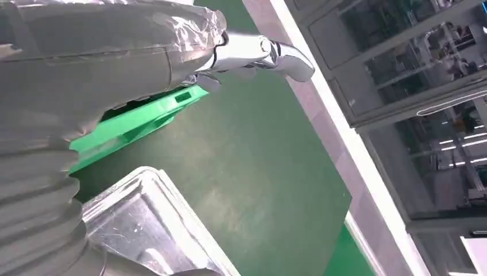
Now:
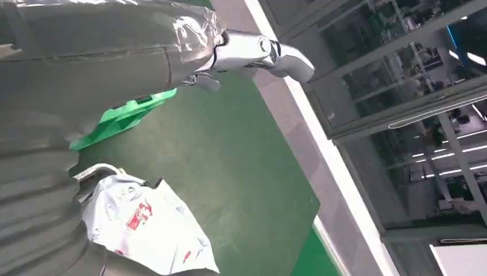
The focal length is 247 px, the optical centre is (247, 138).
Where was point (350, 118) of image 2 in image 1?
[373, 105]
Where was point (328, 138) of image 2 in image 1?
[350, 126]
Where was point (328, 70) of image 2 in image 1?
[349, 56]
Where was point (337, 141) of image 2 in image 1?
[360, 129]
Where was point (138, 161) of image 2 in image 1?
[172, 160]
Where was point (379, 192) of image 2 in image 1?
[404, 182]
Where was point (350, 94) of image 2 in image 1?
[372, 79]
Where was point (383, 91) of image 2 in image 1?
[409, 75]
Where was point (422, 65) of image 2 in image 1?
[453, 45]
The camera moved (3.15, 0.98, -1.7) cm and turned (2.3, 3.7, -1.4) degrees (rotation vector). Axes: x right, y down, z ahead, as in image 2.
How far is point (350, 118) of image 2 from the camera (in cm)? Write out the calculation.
Match in image 1: (373, 105)
Lens distortion: small
With the camera's turn undone = (373, 105) rotated by (-2.3, -3.7, 1.4) degrees = (354, 119)
Shift in x = 354 − 350 = 4 px, too small to triangulate
Depth ≈ 250.6 cm
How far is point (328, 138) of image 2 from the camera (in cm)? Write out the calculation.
Match in image 1: (350, 126)
Lens distortion: small
With the camera's turn undone = (350, 126) rotated by (-2.3, -3.7, 1.4) degrees = (332, 138)
Shift in x = 332 − 328 = 4 px, too small to triangulate
Depth ≈ 267.4 cm
